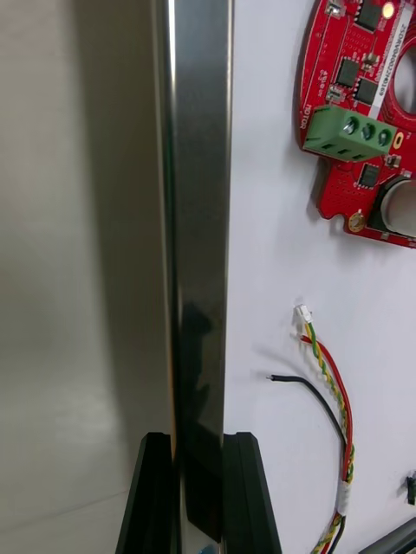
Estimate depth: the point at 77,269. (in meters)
Roughly 0.107 m from the viewpoint.
